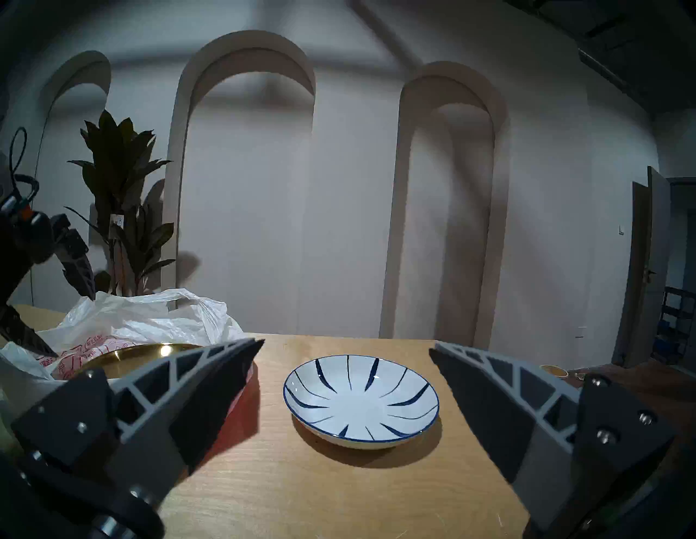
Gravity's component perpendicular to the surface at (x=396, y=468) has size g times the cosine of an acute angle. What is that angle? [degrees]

0°

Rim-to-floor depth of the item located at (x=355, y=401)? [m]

0.03 m

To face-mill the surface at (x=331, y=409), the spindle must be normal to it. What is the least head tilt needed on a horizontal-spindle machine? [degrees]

87°

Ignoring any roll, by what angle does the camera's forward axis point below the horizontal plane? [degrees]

6°

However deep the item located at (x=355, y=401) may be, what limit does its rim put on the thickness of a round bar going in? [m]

0.20 m

